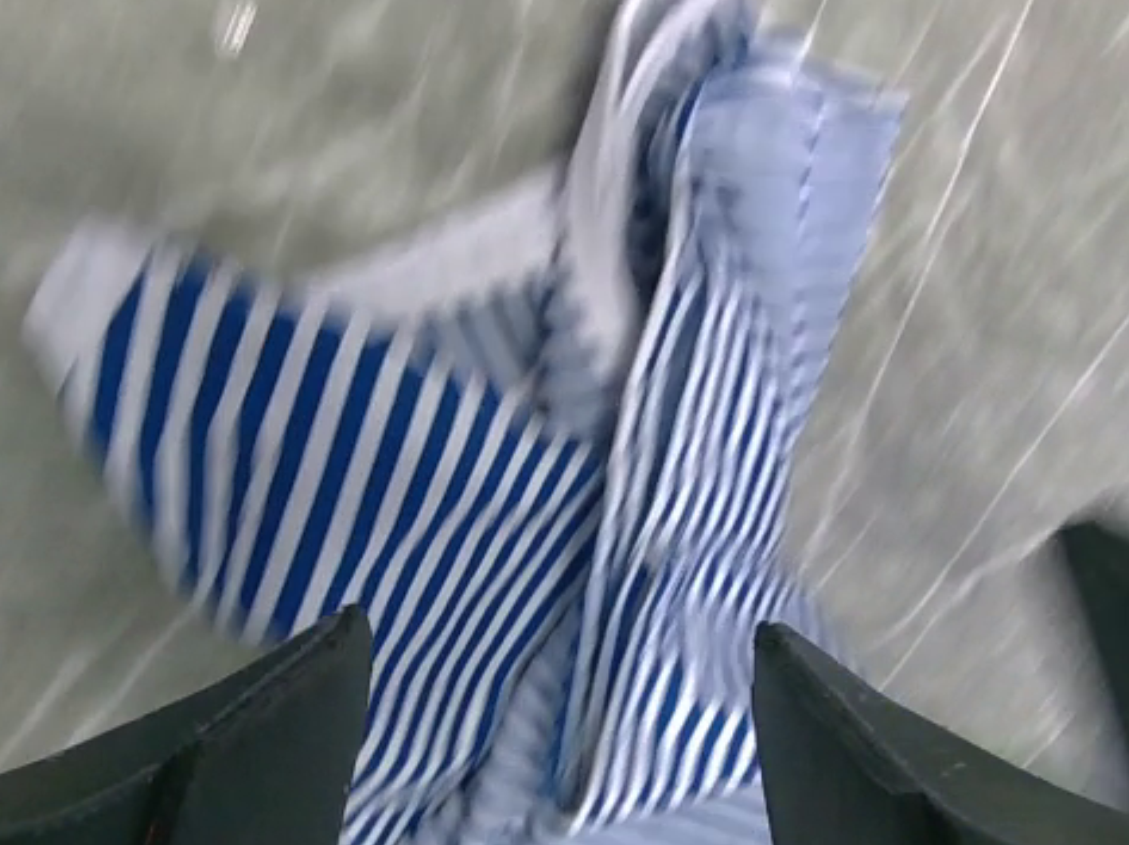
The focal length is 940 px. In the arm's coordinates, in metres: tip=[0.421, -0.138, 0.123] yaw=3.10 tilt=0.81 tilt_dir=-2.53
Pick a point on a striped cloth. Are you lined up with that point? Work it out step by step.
Striped cloth: at (516, 449)
Spot straight below the gripper: (330, 484)
Offset right in the image ≈ 0.045 m
Offset up in the image ≈ 0.000 m
Image right, in the arm's axes = (cos(yaw), sin(yaw)) = (cos(3.10), sin(3.10)) = (-0.999, 0.042)
Image up, in the arm's axes = (-sin(yaw), cos(yaw)) = (-0.042, -0.999)
Move = offset right × image right + offset up × image up = 0.045 × (-0.999, 0.042) + 0.000 × (-0.042, -0.999) = (-0.045, 0.002) m
New position = tip + move = (0.421, -0.138) + (-0.045, 0.002) = (0.376, -0.136) m
Length of the move = √((-0.045)² + 0.002²) = 0.045 m
Lined up (within 0.02 m)? 0.045 ≥ 0.02, so no
